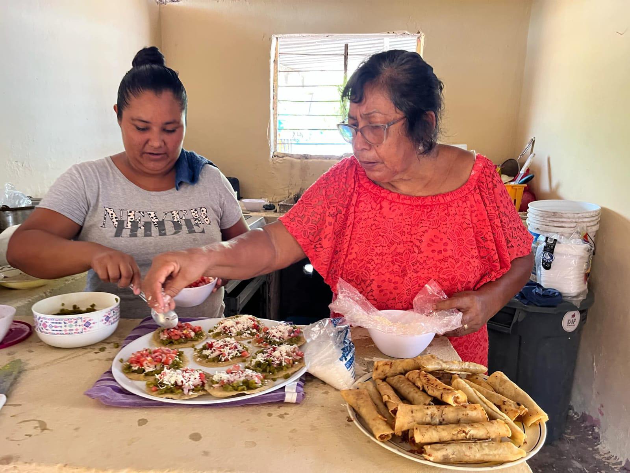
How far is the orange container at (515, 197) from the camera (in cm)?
306.2
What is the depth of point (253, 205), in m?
3.605
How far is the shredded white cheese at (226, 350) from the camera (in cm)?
116.5
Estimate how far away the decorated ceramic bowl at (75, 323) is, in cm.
116.4
